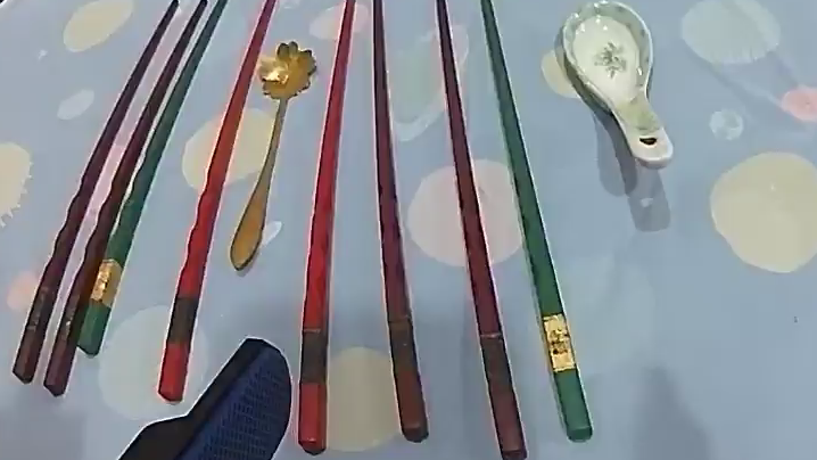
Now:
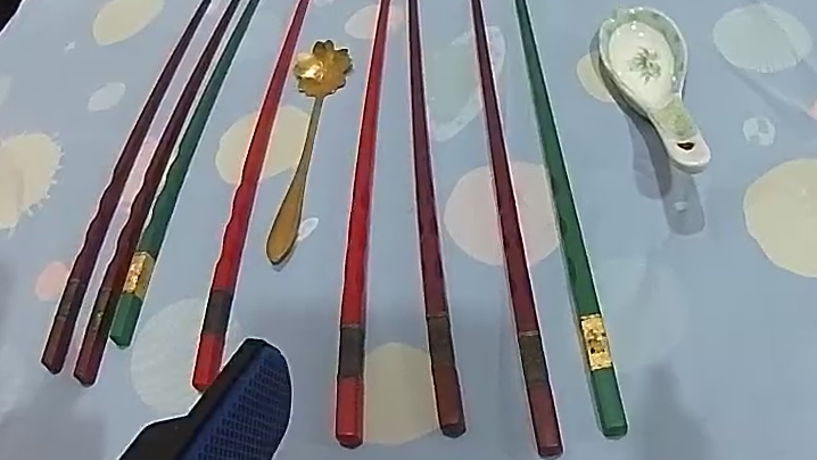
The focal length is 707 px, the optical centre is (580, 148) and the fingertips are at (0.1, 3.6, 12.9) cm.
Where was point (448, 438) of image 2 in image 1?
[411, 443]
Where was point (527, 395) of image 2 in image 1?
[490, 399]
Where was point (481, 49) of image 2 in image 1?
[445, 47]
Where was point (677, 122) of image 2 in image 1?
[641, 118]
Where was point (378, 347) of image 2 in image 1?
[341, 352]
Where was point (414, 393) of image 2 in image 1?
[377, 398]
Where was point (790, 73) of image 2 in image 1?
[759, 65]
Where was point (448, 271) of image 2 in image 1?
[411, 274]
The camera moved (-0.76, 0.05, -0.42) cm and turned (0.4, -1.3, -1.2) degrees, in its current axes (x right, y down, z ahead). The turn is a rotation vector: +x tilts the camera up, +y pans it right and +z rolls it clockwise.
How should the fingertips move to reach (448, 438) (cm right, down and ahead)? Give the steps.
Same point in image 1: (411, 443)
Lens distortion: too large to triangulate
Depth ≈ 19.3 cm
Right of the camera ≈ -3.9 cm
Down from the camera ≈ 8.5 cm
From the fingertips = (right, down, depth) − fingertips = (-3.9, 8.5, 19.3) − (0.1, 3.6, 12.9) = (-4.0, 4.9, 6.4) cm
Between the fingers? no
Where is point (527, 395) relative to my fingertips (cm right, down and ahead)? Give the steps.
Same point in image 1: (490, 399)
Lens distortion: too large to triangulate
Depth ≈ 20.3 cm
Right of the camera ≈ -1.6 cm
Down from the camera ≈ 7.4 cm
From the fingertips = (right, down, depth) − fingertips = (-1.6, 7.4, 20.3) − (0.1, 3.6, 12.9) = (-1.7, 3.8, 7.4) cm
Between the fingers? no
